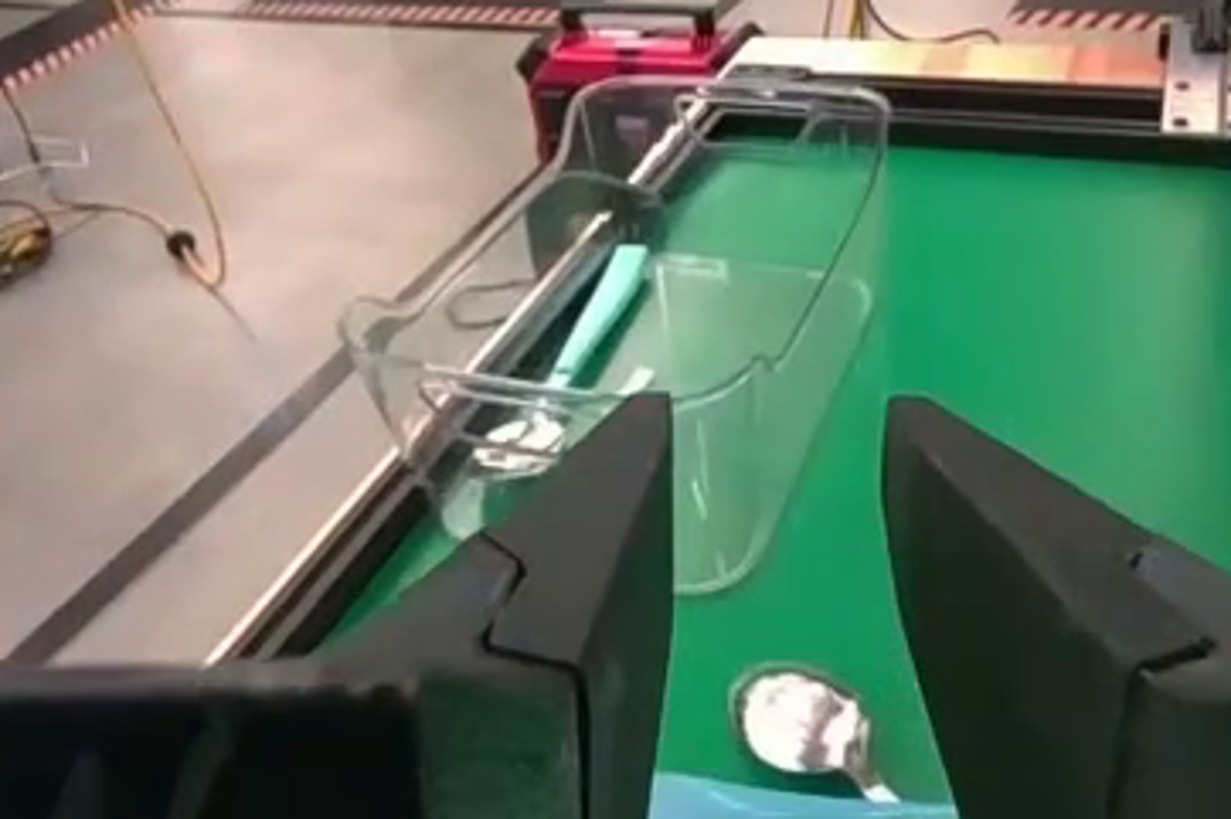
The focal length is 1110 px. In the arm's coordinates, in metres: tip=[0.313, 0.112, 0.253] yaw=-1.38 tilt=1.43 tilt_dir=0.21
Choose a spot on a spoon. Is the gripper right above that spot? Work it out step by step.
Spoon: at (794, 711)
Spot straight below the gripper: below the picture
Gap right in the picture ~ -0.003 m
Gap up in the picture ~ 0.164 m
Picture right, in the arm's axes = (cos(yaw), sin(yaw)) = (cos(-1.38), sin(-1.38)) = (0.190, -0.982)
Picture up, in the arm's axes = (-sin(yaw), cos(yaw)) = (0.982, 0.190)
Move = gap right * picture right + gap up * picture up = -0.003 * (0.190, -0.982) + 0.164 * (0.982, 0.190) = (0.160, 0.034) m
Goal = tip + move = (0.313, 0.112) + (0.160, 0.034) = (0.473, 0.146) m
Distance to move = sqrt(0.160**2 + 0.034**2) = 0.164 m
Lined up (within 0.02 m)? 0.164 >= 0.02, so no
